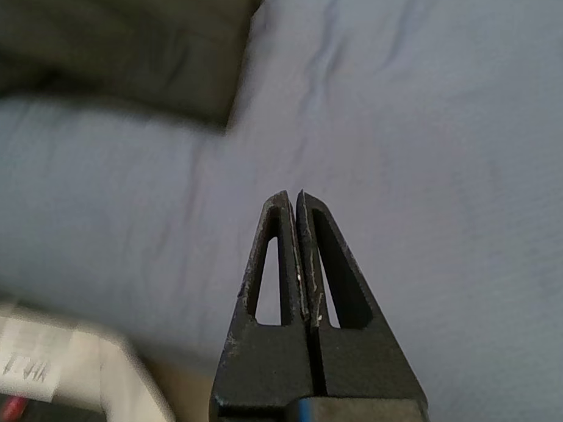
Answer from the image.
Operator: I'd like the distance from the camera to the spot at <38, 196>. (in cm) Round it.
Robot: roughly 30 centimetres
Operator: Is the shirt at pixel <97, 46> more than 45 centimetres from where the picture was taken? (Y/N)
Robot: N
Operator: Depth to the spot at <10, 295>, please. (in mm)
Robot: roughly 330 millimetres
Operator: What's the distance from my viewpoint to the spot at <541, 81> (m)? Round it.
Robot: roughly 0.33 metres
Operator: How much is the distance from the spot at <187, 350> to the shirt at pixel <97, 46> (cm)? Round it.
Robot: roughly 25 centimetres
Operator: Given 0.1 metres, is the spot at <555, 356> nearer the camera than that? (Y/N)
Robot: N
